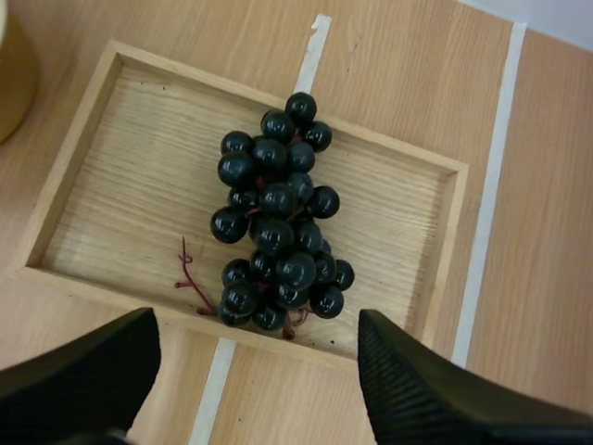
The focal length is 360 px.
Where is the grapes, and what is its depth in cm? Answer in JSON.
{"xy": [277, 223], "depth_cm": 18.6}
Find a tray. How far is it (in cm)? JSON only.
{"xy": [120, 185], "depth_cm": 23.6}
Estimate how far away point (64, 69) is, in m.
0.249
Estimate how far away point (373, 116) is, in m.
0.278
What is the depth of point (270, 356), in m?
0.243
